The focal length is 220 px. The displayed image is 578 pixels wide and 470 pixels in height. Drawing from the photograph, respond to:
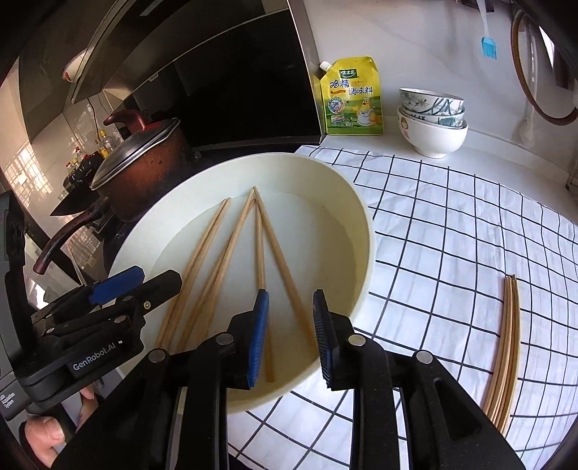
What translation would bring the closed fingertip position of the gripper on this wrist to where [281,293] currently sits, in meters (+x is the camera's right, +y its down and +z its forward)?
(-0.008, 0.006, 0.070)

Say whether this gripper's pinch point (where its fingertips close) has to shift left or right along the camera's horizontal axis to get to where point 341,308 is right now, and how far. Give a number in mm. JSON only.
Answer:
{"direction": "right", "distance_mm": 42}

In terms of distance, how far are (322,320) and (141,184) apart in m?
0.302

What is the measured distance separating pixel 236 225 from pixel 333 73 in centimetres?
36.9

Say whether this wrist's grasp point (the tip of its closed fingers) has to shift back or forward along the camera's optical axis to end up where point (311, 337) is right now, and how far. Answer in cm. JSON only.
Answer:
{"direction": "forward", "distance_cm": 3.8}

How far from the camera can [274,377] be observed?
15.2 cm

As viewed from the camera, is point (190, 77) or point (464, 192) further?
point (190, 77)

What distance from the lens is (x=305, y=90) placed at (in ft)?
1.139

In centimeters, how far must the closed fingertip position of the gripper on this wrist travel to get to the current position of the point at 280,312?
6.3

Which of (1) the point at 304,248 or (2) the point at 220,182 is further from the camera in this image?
(2) the point at 220,182

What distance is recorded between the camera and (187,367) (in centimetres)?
6.6

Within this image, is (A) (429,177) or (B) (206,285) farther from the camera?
(A) (429,177)

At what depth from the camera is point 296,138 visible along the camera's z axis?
443mm

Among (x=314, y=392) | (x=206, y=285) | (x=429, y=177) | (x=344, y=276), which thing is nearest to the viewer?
(x=314, y=392)

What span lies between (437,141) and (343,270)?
0.276 meters

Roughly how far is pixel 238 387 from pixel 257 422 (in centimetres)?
13.3

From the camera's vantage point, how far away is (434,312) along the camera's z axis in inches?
6.77

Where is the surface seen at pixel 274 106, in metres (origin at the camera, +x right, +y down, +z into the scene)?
(-0.033, -0.294, 0.401)

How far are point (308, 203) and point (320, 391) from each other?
20.4cm

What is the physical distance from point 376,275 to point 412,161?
21.0 centimetres

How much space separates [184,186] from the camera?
0.278 m

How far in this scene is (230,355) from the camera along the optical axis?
0.072m

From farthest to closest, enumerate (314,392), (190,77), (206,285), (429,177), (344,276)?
1. (190,77)
2. (429,177)
3. (206,285)
4. (344,276)
5. (314,392)

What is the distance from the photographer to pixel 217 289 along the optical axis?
219 mm

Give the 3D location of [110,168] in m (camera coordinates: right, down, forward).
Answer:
(-0.255, -0.111, 0.224)

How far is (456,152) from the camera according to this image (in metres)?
0.318

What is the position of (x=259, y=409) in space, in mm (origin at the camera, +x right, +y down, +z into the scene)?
(-27, 142, 155)
